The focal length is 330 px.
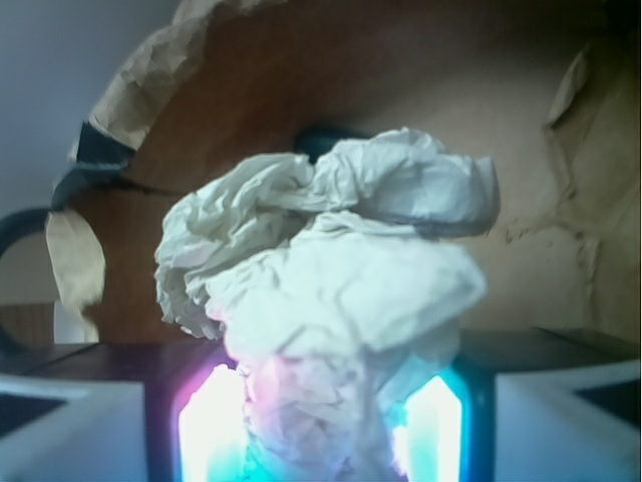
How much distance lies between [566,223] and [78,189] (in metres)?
0.194

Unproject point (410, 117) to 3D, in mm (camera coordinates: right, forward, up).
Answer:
(51, 158, 62)

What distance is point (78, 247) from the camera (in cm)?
12.6

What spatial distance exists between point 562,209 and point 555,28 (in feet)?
0.242

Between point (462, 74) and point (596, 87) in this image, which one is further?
point (462, 74)

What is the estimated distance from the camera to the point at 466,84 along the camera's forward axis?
0.469ft

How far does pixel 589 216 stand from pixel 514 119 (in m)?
0.049

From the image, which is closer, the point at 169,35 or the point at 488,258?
the point at 169,35

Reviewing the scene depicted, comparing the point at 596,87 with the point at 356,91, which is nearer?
the point at 596,87

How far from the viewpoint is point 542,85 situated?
127mm

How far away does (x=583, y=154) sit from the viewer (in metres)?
0.120

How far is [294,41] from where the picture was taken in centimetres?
12.9

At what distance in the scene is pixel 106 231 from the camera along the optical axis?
0.430ft

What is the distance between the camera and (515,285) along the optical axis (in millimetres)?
136

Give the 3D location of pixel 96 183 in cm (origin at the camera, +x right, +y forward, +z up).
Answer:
(-8.3, 12.9, 2.5)

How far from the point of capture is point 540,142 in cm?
12.9

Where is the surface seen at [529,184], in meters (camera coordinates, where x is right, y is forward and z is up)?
(0.093, 0.132, 0.026)

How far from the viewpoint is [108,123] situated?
116 mm

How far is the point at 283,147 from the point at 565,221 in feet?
0.449

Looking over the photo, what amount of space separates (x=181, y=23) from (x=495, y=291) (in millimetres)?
159

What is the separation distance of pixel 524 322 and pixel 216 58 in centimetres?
16.2
